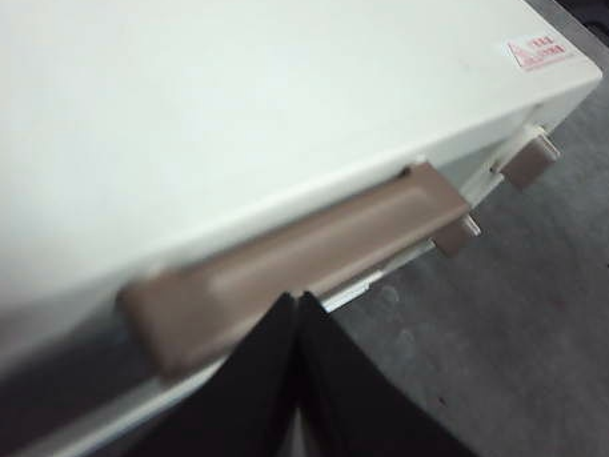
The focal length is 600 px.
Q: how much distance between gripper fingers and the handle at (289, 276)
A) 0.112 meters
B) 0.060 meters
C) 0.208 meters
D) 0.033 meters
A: B
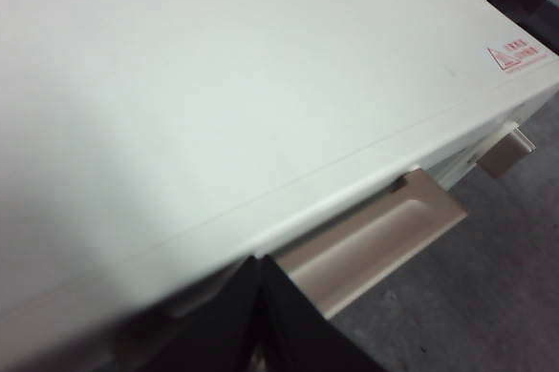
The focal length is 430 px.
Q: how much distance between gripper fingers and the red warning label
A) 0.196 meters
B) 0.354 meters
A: A
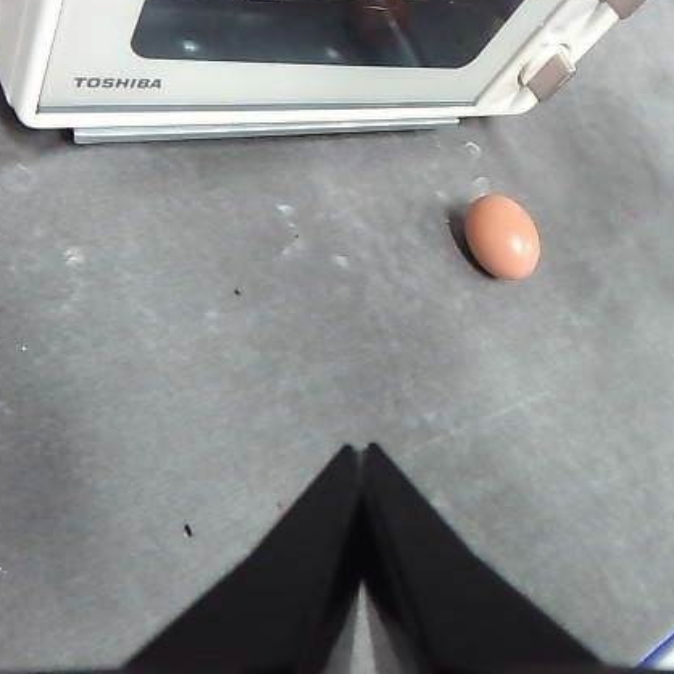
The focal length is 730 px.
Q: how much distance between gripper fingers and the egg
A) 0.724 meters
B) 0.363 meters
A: B
